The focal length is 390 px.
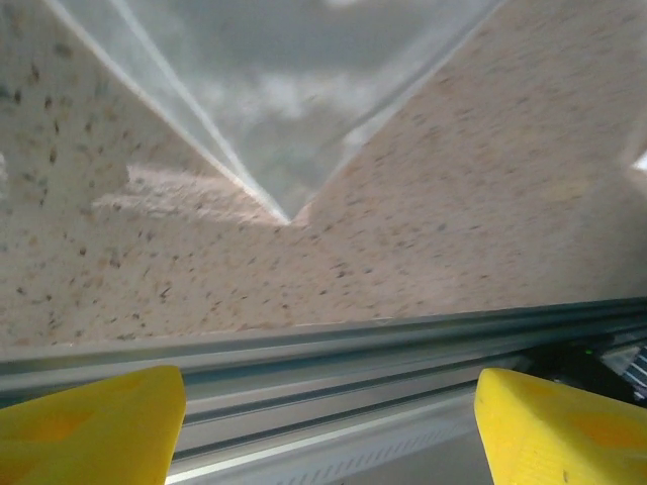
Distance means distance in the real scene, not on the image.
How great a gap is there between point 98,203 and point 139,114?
31 mm

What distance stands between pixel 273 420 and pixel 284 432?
19 millimetres

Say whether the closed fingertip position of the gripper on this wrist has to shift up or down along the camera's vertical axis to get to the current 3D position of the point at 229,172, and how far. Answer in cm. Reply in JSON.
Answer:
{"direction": "up", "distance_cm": 5.8}

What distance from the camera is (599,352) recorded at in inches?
19.93

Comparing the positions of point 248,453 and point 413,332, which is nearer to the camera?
point 248,453

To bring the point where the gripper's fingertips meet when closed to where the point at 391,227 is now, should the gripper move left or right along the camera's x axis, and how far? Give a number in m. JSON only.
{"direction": "right", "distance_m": 0.032}

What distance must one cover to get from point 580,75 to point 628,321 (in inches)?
18.02

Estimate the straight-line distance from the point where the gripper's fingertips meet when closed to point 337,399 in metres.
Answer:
0.18

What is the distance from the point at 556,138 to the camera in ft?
0.71

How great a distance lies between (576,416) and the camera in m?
0.07

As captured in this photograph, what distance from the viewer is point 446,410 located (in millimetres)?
356

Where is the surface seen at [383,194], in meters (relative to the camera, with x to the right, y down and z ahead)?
(0.027, -0.021, 0.178)

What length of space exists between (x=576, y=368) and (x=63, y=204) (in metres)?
0.47

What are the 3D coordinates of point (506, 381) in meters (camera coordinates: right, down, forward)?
(0.038, 0.029, 0.080)

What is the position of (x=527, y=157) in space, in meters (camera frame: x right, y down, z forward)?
(0.111, -0.046, 0.213)

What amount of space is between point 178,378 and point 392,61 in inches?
4.95

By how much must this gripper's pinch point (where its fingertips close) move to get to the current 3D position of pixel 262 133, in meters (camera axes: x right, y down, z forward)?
(-0.022, -0.071, 0.042)

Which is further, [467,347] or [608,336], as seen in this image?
[608,336]

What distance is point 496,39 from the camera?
6.33 inches

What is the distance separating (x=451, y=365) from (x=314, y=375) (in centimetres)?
14.3

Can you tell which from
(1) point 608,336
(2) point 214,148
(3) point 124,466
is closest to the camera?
(3) point 124,466

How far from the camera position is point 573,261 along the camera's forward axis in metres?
0.32

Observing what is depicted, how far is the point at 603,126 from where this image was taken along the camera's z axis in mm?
233

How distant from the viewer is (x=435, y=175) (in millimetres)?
187

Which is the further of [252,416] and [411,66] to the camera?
[252,416]

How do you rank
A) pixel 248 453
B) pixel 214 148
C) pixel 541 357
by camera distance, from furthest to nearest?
pixel 541 357 → pixel 248 453 → pixel 214 148

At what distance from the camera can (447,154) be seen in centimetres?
18.3
